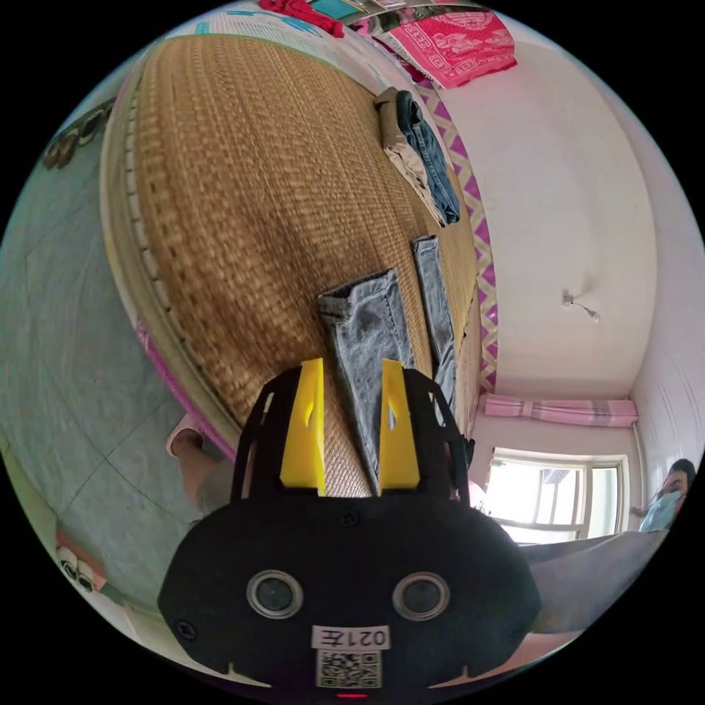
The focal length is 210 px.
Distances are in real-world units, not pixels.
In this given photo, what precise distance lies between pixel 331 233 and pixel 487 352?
247.2 cm

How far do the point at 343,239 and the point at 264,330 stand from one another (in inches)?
5.90

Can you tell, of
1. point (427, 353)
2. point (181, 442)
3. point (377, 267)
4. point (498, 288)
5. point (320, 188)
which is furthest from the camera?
point (498, 288)

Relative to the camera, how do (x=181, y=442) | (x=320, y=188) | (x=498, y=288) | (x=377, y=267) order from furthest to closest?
(x=498, y=288) > (x=181, y=442) > (x=377, y=267) > (x=320, y=188)

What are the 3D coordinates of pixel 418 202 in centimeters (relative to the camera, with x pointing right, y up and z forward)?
(16.9, 41.0, 44.0)

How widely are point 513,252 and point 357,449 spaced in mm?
2102

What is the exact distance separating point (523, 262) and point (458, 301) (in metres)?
1.401

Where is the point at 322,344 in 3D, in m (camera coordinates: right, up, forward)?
(-0.032, 0.014, 0.204)

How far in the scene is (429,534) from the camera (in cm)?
4.2

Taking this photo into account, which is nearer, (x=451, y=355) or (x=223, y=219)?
(x=223, y=219)

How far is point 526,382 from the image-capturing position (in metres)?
2.020

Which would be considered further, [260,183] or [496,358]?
[496,358]

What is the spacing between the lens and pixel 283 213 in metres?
0.156

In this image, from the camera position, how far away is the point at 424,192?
1.417ft

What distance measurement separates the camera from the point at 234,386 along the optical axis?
0.133 metres

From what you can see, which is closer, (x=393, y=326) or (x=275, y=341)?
(x=275, y=341)

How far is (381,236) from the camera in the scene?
290 mm

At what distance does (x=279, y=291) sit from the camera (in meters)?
0.161

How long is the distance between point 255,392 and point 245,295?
73 millimetres

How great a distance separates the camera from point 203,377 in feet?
0.392

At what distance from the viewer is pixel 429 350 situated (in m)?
0.466

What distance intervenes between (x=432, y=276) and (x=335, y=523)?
524 mm

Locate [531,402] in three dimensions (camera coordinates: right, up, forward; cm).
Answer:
(204.8, -50.7, 185.1)
